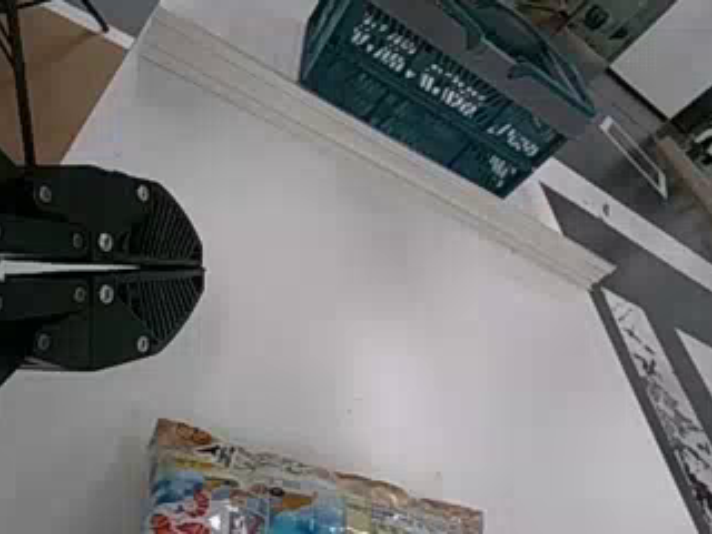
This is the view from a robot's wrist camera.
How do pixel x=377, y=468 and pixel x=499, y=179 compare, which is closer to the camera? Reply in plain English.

It looks like pixel x=377, y=468 is nearer.

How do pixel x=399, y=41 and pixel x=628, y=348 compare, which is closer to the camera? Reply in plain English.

It looks like pixel x=399, y=41 is nearer.

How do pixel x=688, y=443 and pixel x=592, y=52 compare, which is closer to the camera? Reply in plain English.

It looks like pixel x=688, y=443 is nearer.

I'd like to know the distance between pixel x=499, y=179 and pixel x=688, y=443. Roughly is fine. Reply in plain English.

Close to 2.30 m.

